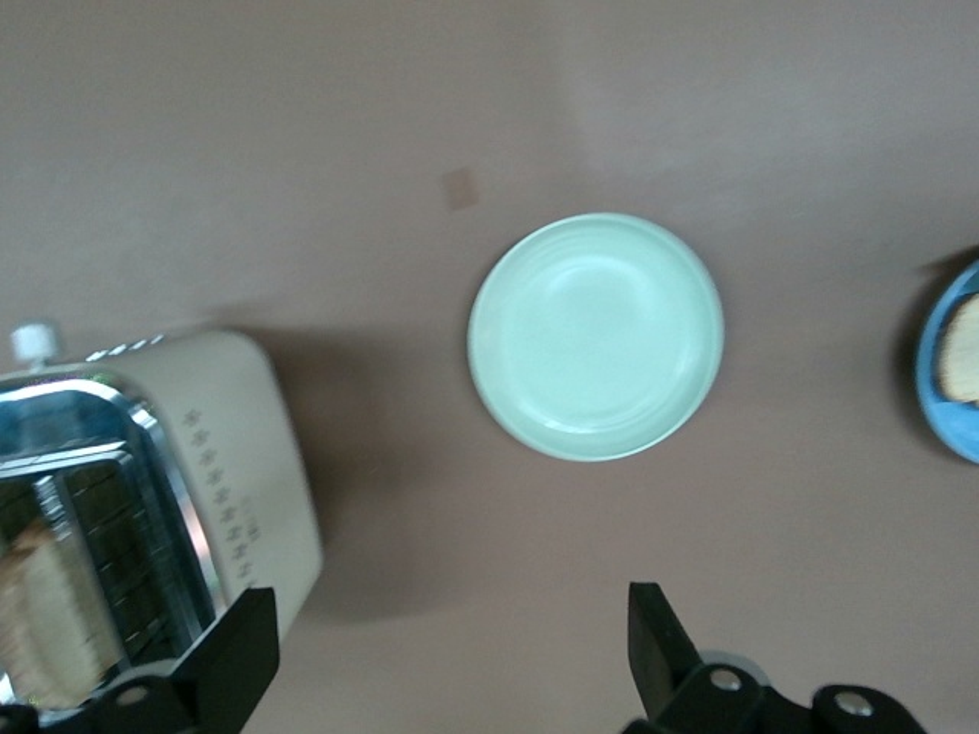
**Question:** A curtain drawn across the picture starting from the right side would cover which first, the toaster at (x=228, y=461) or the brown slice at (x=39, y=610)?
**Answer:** the toaster

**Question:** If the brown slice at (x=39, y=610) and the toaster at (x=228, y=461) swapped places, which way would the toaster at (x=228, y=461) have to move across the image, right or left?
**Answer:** left

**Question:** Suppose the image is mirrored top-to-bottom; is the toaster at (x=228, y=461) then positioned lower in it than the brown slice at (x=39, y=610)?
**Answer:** yes

